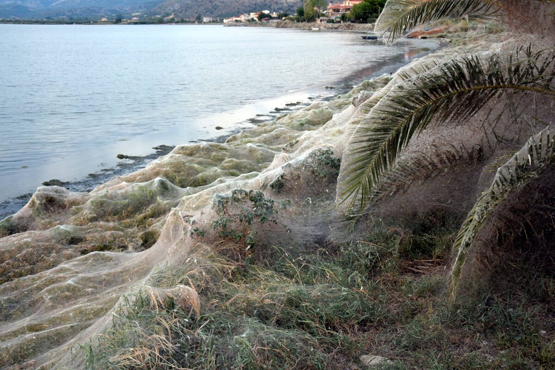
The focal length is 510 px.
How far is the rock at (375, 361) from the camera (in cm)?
367.2
